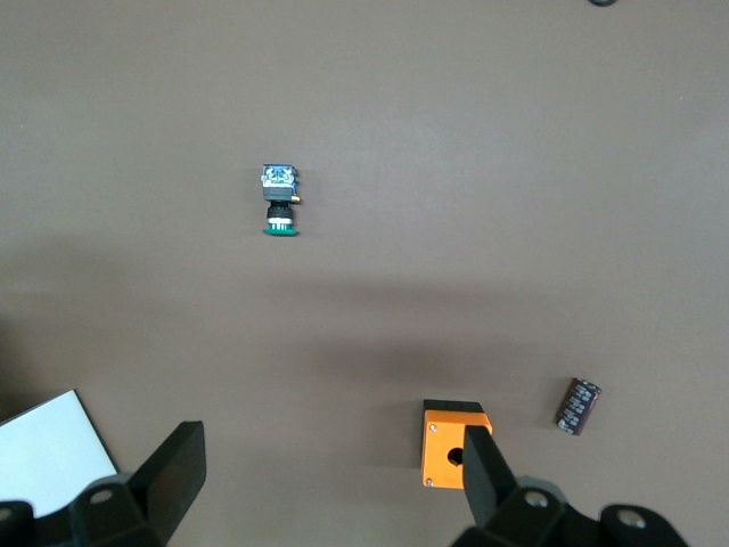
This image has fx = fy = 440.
[request] If I'm the end effector, what's the offset to the green-capped button seen at (278, 202) from my fingertips? Answer in millimetres. Use a full sentence.
[reply] Head 86 mm to the left, 103 mm up and 350 mm forward.
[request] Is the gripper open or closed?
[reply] The gripper is open, with its two black fingers spread well apart.
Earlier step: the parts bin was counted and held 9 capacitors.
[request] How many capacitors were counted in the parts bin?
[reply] 9 capacitors
[request] The dark cylinder seen at (578, 406) right of the gripper?
[reply] Yep
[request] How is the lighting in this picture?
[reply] The lighting is soft and somewhat dim, with blurry shadows falling across the surface.
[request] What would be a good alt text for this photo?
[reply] Small electronic parts and an orange block lie on a plain grey-beige surface beneath a black robot gripper.
